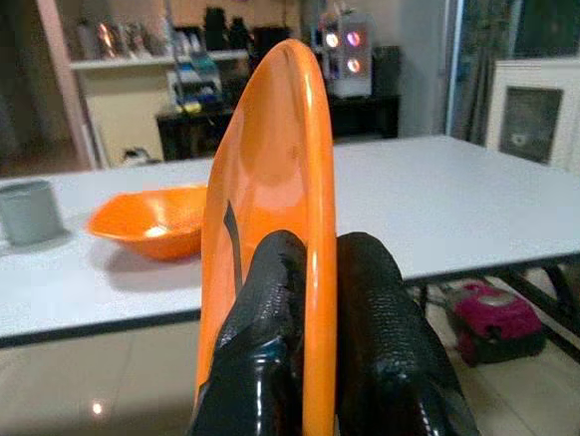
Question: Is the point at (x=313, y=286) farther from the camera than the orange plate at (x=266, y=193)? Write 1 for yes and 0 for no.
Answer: 0

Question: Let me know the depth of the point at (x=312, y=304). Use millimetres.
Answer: I'd estimate 63 millimetres.

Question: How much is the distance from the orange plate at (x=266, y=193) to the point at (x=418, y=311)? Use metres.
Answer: roughly 0.084 metres

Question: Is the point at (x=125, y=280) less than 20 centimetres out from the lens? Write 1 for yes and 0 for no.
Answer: 0

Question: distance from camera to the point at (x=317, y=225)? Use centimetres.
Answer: Approximately 6.8 centimetres.

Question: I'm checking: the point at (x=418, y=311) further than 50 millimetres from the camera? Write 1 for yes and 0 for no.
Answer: 1

